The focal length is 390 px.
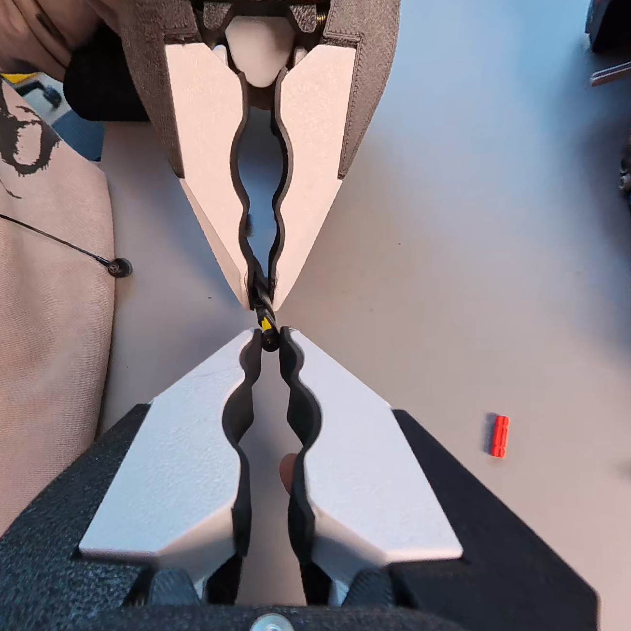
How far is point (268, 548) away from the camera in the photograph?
160 mm

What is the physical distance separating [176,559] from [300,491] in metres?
0.025

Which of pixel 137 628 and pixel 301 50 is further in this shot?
pixel 301 50

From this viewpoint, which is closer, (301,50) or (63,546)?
(63,546)

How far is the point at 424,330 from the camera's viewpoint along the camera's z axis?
6.99 inches

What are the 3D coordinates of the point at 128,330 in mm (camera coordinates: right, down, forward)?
(-117, 11, 232)

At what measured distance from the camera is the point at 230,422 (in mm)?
89

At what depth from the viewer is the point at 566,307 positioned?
0.165 meters

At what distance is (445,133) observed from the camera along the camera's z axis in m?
0.212

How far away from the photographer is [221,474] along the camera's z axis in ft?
0.235

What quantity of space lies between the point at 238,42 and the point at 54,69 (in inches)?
10.10

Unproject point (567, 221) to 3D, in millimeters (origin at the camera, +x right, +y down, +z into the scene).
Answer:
(101, -36, 178)

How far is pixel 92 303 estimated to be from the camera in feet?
0.746

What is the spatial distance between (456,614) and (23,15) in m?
0.400

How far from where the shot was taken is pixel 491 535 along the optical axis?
0.065 meters

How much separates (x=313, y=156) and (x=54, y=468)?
0.195 meters

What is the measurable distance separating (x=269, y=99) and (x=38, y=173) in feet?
0.558

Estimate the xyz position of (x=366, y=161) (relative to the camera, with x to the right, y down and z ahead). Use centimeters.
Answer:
(2.4, -7.8, 22.1)

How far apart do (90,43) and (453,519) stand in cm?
38.6

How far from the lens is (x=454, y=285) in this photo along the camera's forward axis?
18.1cm
